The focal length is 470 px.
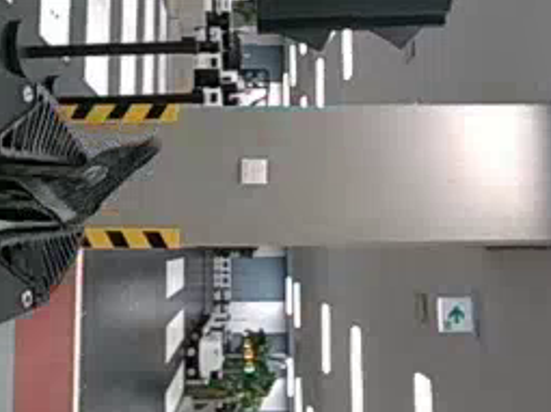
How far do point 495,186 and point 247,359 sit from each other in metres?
6.220

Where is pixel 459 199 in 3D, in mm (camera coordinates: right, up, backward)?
(871, 32, -2325)

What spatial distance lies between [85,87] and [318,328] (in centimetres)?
533.2

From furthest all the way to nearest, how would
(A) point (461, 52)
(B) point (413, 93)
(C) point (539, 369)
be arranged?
(B) point (413, 93), (A) point (461, 52), (C) point (539, 369)

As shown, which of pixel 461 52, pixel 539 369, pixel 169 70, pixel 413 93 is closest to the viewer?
pixel 539 369

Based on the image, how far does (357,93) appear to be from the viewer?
6070 mm

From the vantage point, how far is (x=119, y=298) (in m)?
3.849

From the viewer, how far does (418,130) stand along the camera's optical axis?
2356 mm

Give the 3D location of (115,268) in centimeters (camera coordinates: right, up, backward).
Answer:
(-132.2, -51.8, -376.4)

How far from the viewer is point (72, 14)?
2.867m

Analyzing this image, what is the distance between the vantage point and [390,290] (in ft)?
16.238

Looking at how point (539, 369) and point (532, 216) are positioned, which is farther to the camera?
point (539, 369)

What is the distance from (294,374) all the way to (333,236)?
6.965 meters

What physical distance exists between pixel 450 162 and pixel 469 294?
4.443 ft

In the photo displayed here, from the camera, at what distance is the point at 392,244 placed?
90.35 inches

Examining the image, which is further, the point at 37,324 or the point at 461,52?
the point at 461,52

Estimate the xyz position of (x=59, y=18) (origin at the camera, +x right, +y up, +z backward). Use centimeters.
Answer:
(-129.5, 112.9, -266.0)

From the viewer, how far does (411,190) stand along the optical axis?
7.598 ft

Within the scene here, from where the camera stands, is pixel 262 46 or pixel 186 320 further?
pixel 262 46

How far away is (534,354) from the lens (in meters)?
2.652

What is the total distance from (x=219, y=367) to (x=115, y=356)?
3.864 meters

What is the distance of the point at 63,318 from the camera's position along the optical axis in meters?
2.815

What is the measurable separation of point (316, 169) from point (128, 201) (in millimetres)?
923
